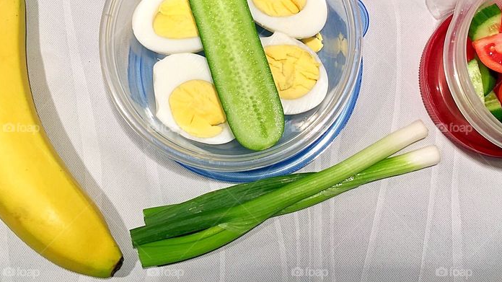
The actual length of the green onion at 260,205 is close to 162 mm.
